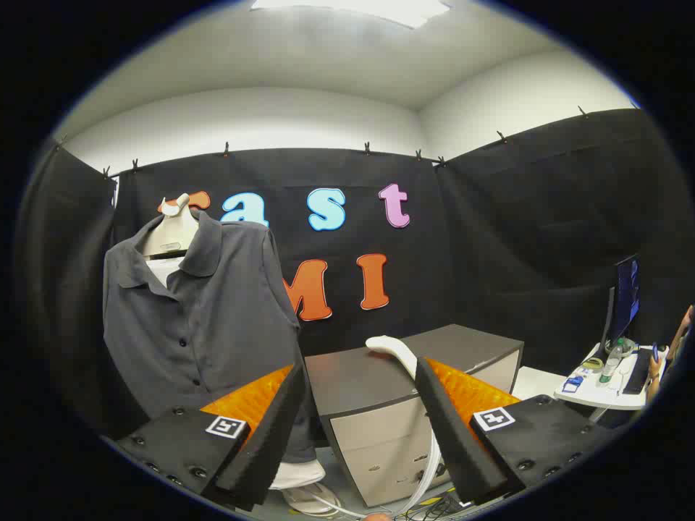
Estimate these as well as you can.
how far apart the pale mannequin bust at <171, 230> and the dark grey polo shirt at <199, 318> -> roughly 232 millimetres
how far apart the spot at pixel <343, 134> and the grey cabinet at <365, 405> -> roughly 2030 millimetres
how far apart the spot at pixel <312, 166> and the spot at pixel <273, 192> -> roughly 298 millimetres
